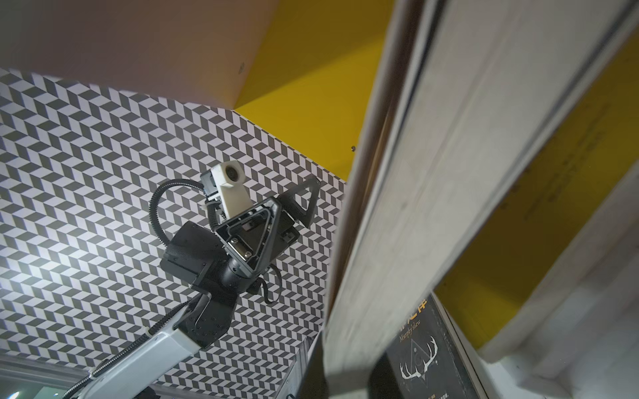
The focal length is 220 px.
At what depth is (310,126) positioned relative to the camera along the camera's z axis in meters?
0.252

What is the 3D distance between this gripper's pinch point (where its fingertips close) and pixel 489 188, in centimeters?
7.9

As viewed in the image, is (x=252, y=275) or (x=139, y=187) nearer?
(x=252, y=275)

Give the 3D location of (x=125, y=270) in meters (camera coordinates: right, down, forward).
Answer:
(-0.525, 0.162, 0.584)

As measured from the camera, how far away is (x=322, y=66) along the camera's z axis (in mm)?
235

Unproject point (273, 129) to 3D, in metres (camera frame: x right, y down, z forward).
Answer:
(-0.057, -0.077, 0.247)

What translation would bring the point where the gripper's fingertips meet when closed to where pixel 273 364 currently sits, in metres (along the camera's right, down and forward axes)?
(-0.183, 0.472, 0.687)

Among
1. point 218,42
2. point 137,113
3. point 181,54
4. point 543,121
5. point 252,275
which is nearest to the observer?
point 543,121

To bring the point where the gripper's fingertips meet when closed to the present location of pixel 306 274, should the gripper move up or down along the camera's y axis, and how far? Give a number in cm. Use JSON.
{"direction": "down", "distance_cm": 16.3}

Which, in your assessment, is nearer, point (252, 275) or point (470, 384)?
point (470, 384)

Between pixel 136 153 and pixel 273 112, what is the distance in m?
0.490

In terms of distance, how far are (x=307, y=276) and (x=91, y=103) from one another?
26.28 inches

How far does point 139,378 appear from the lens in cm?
32.1

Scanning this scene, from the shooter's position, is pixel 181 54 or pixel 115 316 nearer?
pixel 181 54

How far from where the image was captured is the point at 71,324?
57.9 centimetres

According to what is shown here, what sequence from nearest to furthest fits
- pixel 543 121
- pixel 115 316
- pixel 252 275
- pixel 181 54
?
pixel 543 121 < pixel 181 54 < pixel 252 275 < pixel 115 316

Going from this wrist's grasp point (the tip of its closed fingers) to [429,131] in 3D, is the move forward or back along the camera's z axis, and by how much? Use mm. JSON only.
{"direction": "back", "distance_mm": 46}

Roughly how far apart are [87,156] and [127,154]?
79mm

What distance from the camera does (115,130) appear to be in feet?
1.679

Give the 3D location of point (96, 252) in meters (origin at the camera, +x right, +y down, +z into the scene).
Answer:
(-0.574, 0.111, 0.557)

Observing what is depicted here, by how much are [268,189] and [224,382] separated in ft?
1.846

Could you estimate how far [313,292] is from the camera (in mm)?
748

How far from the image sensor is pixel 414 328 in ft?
1.244

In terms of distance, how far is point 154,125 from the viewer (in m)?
0.527

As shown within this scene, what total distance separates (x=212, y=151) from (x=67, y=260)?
0.429 metres

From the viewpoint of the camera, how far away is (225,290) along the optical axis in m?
0.354

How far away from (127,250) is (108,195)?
0.136m
